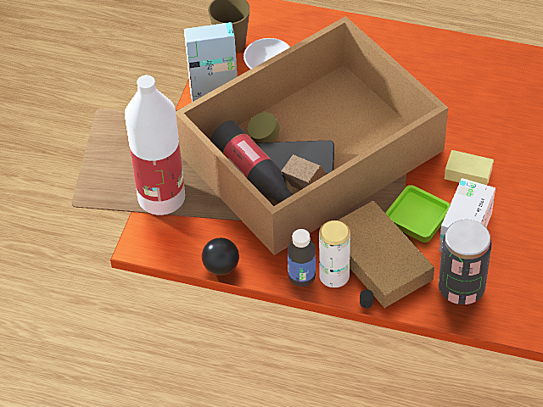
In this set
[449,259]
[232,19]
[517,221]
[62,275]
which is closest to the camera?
[449,259]

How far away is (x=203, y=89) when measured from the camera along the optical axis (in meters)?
2.90

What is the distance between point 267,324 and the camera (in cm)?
371.1

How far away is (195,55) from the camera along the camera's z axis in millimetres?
2824

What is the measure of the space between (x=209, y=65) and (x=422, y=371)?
1.12m

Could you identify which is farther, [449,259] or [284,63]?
[284,63]

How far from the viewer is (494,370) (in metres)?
3.61

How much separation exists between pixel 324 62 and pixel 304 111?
10.8 centimetres

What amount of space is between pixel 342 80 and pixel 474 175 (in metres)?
0.36

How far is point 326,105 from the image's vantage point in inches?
114.97

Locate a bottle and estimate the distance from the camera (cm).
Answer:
(250, 160), 275.3 cm

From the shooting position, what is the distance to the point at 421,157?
9.215 feet

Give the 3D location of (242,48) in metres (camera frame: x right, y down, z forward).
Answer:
(-0.059, -0.310, 3.025)

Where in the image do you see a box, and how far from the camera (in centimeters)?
(302, 172), 272.4 centimeters

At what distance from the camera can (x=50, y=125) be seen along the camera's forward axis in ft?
13.57

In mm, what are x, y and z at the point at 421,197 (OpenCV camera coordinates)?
(275, -10, 2773)

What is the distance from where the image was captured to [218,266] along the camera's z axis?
2640mm

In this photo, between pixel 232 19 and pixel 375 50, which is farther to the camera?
pixel 232 19

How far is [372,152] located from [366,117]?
220mm
